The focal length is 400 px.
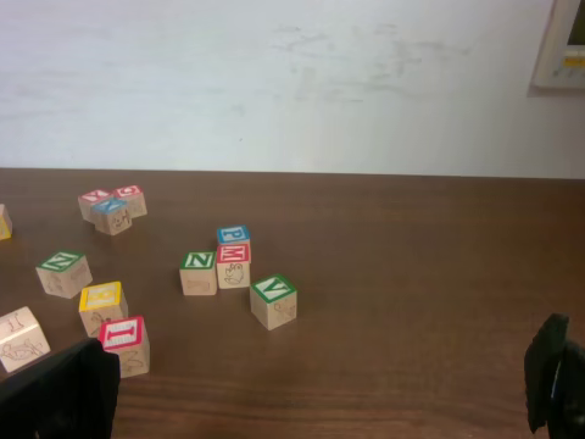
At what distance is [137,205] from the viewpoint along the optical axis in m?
0.492

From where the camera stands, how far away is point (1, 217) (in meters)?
0.444

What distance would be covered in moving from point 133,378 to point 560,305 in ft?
1.242

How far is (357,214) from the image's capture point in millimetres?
520

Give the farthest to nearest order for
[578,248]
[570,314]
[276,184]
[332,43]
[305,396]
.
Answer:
[276,184], [332,43], [578,248], [570,314], [305,396]

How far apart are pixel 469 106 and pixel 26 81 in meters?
0.644

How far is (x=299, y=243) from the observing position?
17.92 inches

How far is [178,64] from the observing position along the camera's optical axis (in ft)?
1.812

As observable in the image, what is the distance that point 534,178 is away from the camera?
2.079ft

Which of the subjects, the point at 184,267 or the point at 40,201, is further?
the point at 40,201

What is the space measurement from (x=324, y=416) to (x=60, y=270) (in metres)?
0.263

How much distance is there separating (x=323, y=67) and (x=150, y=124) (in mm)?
270

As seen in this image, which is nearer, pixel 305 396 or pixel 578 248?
pixel 305 396

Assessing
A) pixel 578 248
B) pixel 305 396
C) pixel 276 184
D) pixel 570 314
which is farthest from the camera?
pixel 276 184

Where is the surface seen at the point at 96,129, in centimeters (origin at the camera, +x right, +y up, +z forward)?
(-29.6, 13.6, 60.2)

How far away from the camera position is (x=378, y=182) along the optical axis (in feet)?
1.998

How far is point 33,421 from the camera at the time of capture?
6.6 centimetres

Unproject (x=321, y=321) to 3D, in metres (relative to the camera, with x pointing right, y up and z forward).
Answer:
(0.025, -0.089, 0.346)

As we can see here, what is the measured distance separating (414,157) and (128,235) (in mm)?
432

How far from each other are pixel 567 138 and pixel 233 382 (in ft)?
2.026

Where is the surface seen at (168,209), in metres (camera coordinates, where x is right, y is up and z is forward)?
(-0.162, 0.014, 0.524)

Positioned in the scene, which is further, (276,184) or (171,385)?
(276,184)

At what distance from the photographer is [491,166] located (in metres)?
0.628
